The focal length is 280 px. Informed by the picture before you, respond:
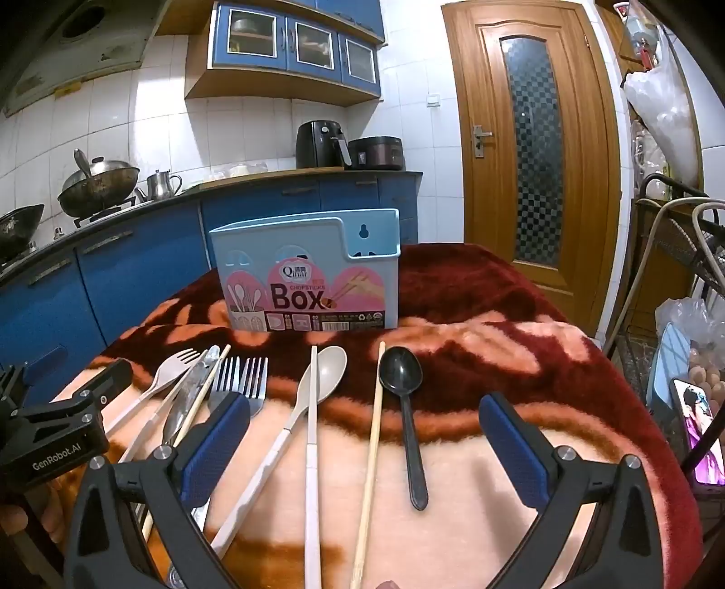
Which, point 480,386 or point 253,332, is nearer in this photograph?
point 480,386

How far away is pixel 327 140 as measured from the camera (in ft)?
3.669

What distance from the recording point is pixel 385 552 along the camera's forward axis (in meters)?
0.087

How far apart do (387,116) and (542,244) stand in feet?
3.824

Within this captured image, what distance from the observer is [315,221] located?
0.224 metres

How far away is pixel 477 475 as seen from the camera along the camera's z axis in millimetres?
116

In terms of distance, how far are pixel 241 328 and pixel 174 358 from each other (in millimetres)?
87

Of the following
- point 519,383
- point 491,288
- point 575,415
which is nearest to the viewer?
point 575,415

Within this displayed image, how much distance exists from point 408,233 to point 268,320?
4.526ft

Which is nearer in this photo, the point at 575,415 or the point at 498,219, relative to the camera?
the point at 575,415

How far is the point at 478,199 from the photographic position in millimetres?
1288

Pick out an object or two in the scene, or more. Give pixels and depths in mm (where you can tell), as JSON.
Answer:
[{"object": "bamboo chopstick", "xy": [374, 435], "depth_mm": 145}, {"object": "light blue utensil box", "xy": [308, 272], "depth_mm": 245}, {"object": "phone", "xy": [696, 433]}, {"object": "wooden door", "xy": [530, 145], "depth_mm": 996}, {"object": "black spoon", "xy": [406, 394], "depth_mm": 168}, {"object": "beige spoon", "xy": [331, 370], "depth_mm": 193}]

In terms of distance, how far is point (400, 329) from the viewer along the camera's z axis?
0.256 m

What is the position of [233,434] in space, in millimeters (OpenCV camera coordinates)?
(-49, 45, 89)

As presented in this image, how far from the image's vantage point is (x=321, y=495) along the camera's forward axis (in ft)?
0.380

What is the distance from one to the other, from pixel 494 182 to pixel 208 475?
5.000 ft

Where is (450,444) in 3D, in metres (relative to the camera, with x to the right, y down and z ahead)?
(0.048, 0.071, 0.136)

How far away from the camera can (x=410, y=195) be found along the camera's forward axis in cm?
145.7
